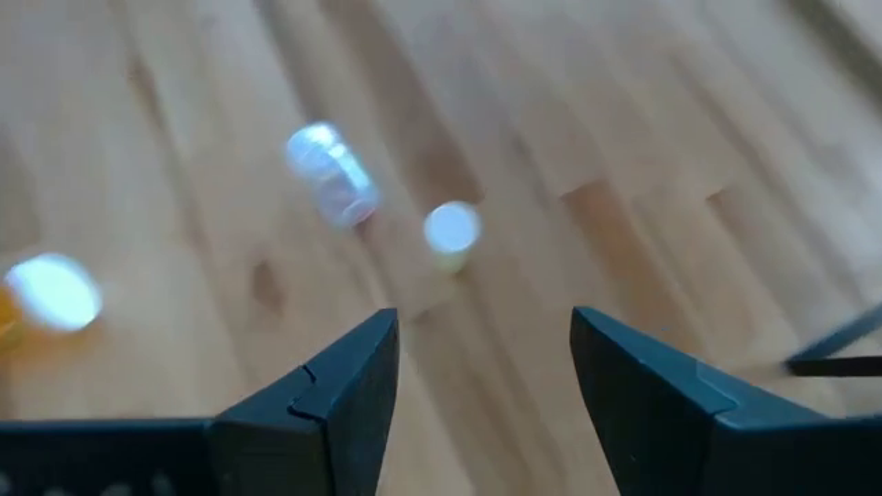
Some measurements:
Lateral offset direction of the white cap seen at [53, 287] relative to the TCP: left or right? Left
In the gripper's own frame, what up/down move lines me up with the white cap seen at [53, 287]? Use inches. 2.1 inches down
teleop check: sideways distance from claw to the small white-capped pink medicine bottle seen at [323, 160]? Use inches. 3.5 inches to the left
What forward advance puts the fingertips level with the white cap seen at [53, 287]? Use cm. 13.1 centimetres
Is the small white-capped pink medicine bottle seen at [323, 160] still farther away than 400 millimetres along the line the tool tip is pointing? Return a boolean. False
